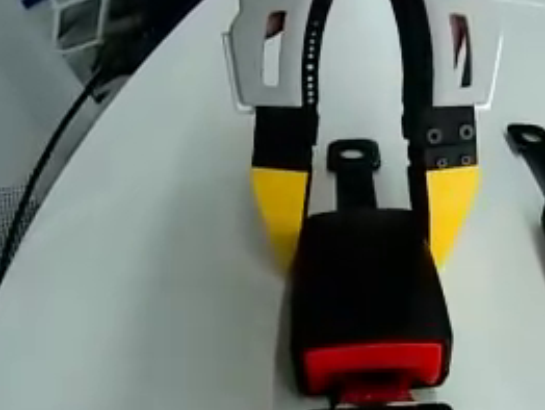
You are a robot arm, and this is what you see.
What's the depth to point [298, 302]?
Answer: The camera is 5.5 inches from point [298, 302].
Depth of point [381, 352] from the viewer?
Answer: Point [381, 352] sits about 4.8 inches away.
Which is farther out, point [36, 240] or point [1, 334]?
Answer: Point [36, 240], I'd say.
